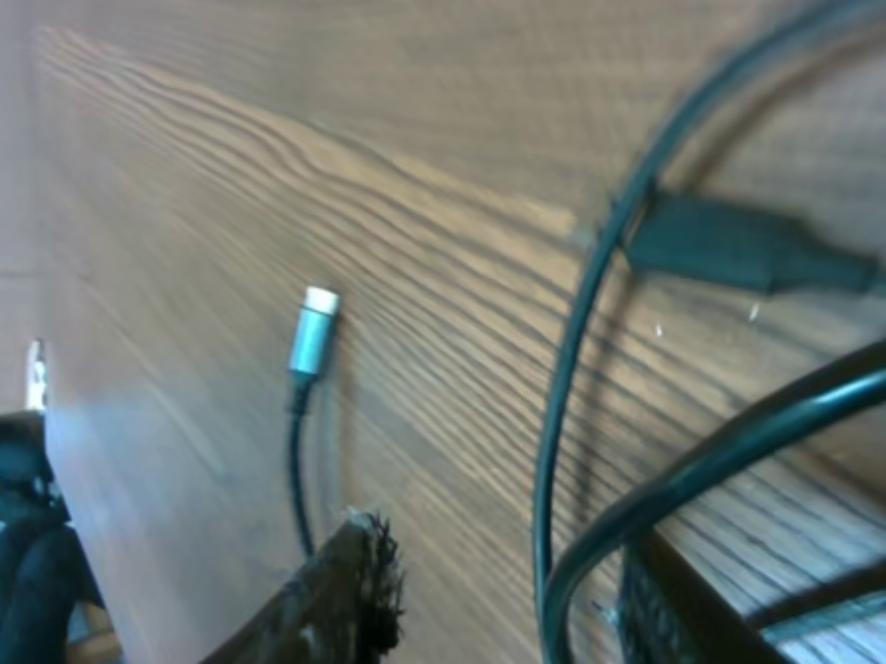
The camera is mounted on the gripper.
If you're looking at the black plug @ column 739, row 253 in the image and want to look at the silver-tipped plug @ column 314, row 332 next, which way do you shift your gaze, right or left? Answer: Left
Seen from the camera, in which direction would pushing the silver-tipped plug @ column 314, row 332 sideways never bring it nearer to the black plug @ column 739, row 253: right or left? Answer: Left
